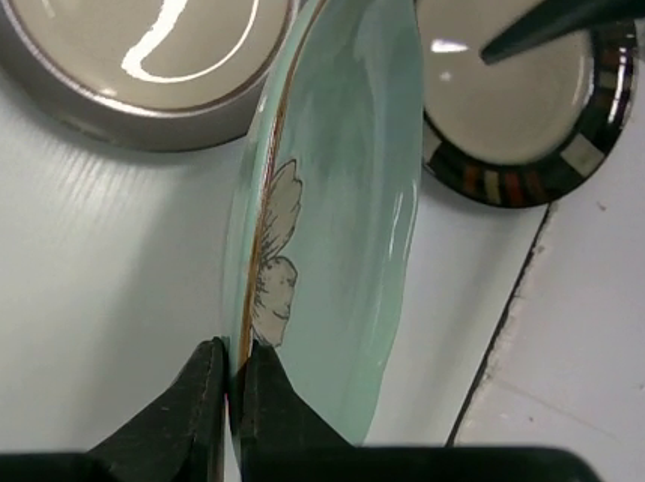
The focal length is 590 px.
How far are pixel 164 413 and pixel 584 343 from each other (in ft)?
1.50

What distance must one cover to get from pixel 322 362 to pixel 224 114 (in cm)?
19.9

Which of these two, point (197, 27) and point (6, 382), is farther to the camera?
point (197, 27)

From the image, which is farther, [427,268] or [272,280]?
[427,268]

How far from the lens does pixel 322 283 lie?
0.20 m

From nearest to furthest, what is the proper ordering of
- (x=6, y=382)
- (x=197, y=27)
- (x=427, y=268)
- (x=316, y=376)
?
(x=316, y=376), (x=6, y=382), (x=197, y=27), (x=427, y=268)

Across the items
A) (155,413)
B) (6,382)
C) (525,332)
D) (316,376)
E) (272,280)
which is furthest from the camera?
(525,332)

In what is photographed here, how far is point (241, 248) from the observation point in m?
0.13

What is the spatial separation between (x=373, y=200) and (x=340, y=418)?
0.277 feet

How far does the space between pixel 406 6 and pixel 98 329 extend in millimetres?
253

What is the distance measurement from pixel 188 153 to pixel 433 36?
0.19 meters

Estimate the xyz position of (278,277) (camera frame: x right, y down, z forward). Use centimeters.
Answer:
(-1.3, 1.1, 17.7)

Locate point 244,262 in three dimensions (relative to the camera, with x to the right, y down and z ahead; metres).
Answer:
(-0.017, 0.005, 0.127)

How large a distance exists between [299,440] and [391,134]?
165mm

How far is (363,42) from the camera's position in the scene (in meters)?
0.19

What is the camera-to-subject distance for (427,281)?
0.43 m

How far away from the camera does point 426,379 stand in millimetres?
435

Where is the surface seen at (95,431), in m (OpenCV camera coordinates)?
(-0.140, 0.118, 0.344)

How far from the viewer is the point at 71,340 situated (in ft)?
1.11

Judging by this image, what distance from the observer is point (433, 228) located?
43.6 centimetres

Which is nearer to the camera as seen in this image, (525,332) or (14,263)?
(14,263)

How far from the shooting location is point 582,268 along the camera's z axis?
484 millimetres

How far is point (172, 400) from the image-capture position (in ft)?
0.33
